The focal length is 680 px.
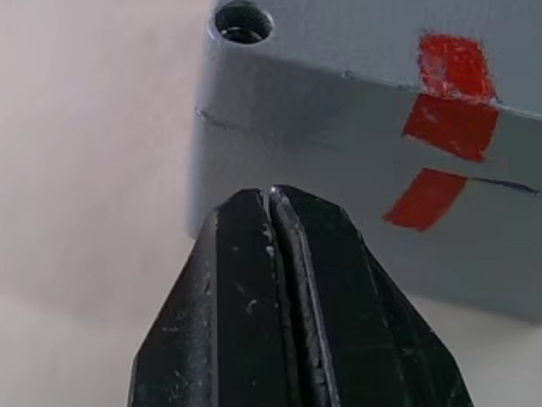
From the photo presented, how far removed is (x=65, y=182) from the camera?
13.5cm

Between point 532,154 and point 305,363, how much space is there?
4.8 centimetres

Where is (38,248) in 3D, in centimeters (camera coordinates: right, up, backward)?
(-4.5, -0.9, -12.7)

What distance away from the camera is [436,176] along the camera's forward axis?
0.10 m

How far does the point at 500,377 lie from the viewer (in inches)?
5.17

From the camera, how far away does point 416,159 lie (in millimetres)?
99

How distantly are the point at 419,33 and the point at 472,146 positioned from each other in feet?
0.06

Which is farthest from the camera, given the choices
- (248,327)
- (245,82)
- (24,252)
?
(24,252)

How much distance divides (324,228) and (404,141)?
1.8 centimetres

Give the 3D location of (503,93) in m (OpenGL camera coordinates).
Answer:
(0.030, 0.014, -0.089)

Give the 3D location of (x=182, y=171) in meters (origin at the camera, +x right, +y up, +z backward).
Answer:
(-0.019, 0.007, -0.141)

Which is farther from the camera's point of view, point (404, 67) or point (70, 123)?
point (70, 123)

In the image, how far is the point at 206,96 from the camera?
93 millimetres

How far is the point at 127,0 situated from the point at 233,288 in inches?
4.42

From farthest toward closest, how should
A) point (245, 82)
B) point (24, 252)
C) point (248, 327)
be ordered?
point (24, 252) → point (245, 82) → point (248, 327)

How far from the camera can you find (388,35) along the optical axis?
90mm

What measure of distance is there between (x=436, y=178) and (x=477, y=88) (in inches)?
0.68

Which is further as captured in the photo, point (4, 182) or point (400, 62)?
point (4, 182)

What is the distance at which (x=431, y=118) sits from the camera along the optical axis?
0.298 ft

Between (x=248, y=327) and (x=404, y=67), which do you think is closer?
(x=248, y=327)

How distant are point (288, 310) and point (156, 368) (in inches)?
0.62

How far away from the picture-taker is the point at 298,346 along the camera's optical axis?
0.07 meters

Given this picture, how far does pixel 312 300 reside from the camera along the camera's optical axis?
7.2 cm
